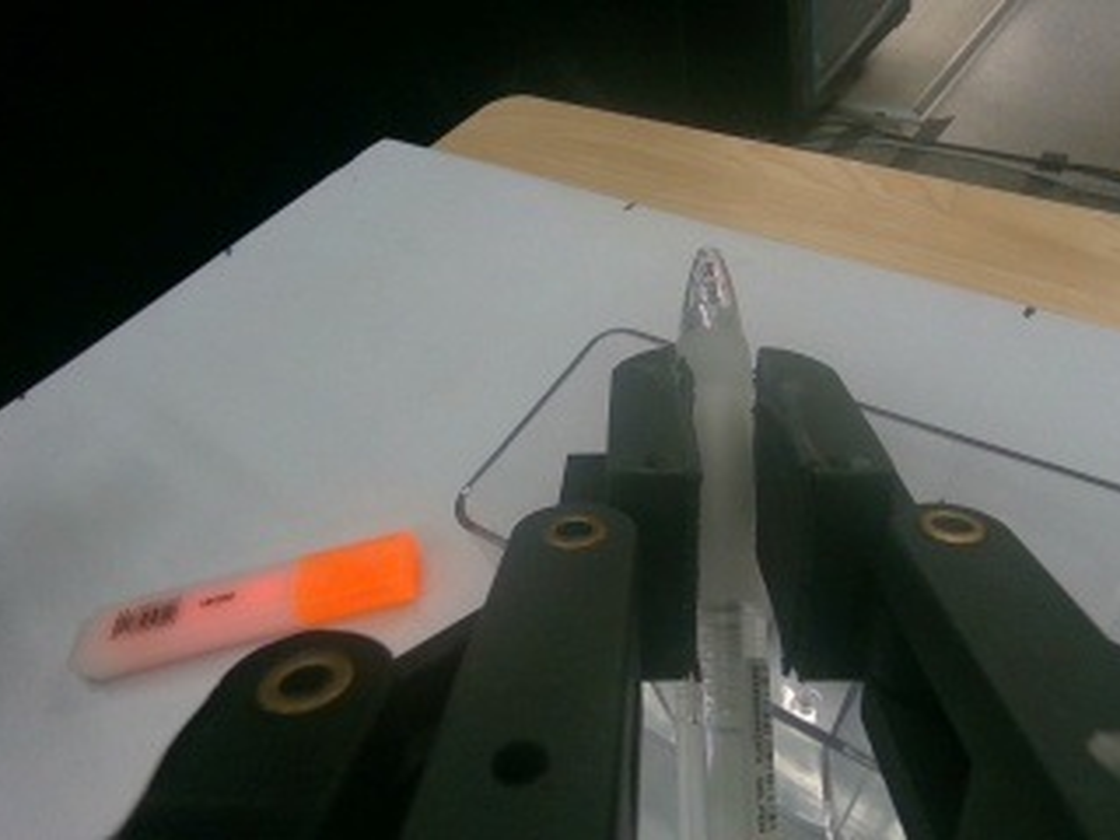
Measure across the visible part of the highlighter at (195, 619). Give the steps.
True size ≈ 12.1 cm
Opposite edges: (74, 650), (420, 563)
Size in the image = √((420 - 74)² + (650 - 563)²) = 357 px
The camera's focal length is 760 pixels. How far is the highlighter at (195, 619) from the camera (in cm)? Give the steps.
Depth = focal length · true size / size in the image = 760 · 12.1 / 357 = 25.8 cm
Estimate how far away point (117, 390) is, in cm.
36.9
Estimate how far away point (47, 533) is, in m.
0.313
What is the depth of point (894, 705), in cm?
7.6
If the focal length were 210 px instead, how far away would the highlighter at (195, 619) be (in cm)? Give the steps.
Depth = focal length · true size / size in the image = 210 · 12.1 / 357 = 7.1 cm
